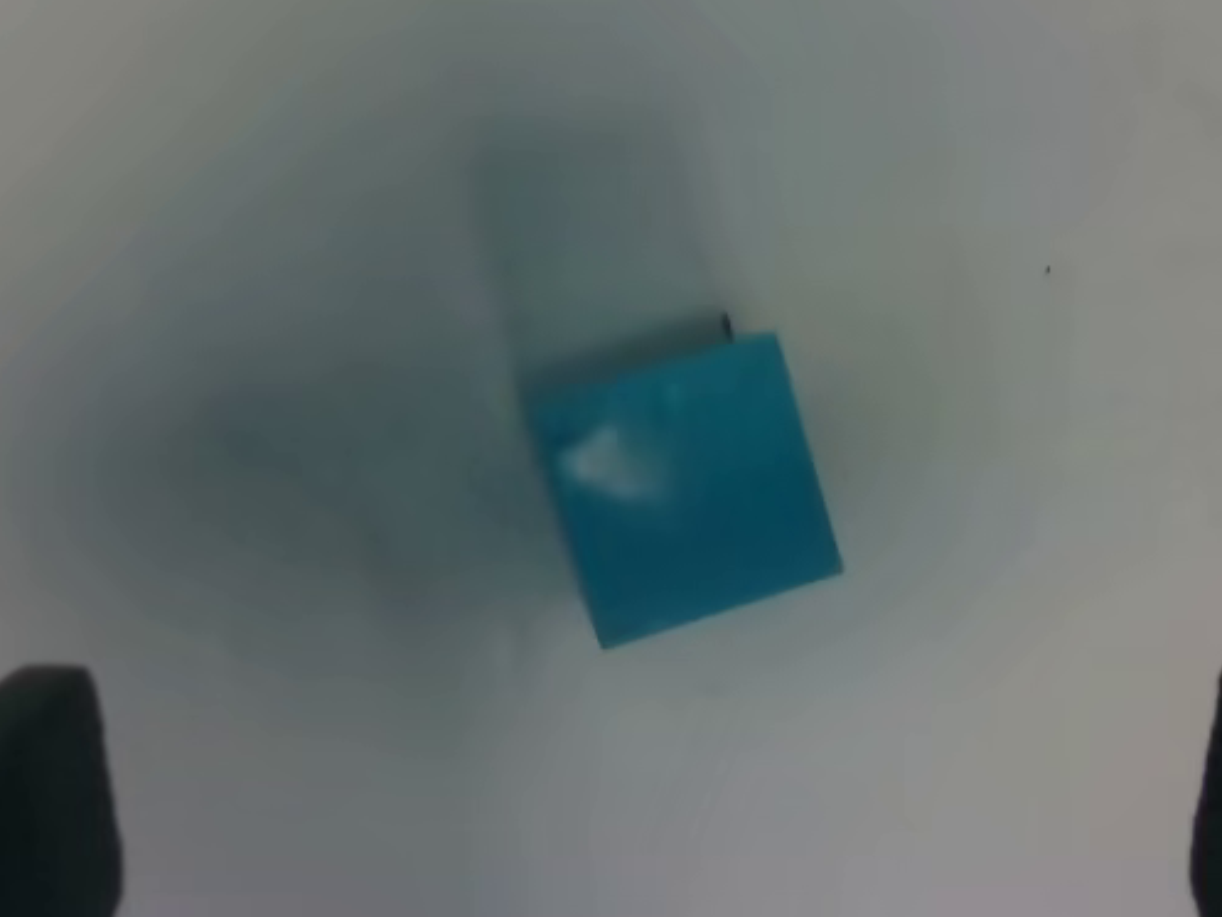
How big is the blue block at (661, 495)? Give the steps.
Real size ≈ 3.9 cm
Edges: (563, 523), (807, 454)
Size in pixels = √((807 − 563)² + (523 − 454)²) = 254 px
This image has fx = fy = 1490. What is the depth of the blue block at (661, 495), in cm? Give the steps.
Depth = focal length × real size ÷ size in pixels = 1490 × 3.9 ÷ 254 = 22.9 cm
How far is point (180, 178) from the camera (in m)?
0.262
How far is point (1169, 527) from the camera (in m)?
0.279
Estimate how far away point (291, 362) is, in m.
0.264
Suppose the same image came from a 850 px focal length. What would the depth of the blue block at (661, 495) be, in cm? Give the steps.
Depth = focal length × real size ÷ size in pixels = 850 × 3.9 ÷ 254 = 13.1 cm
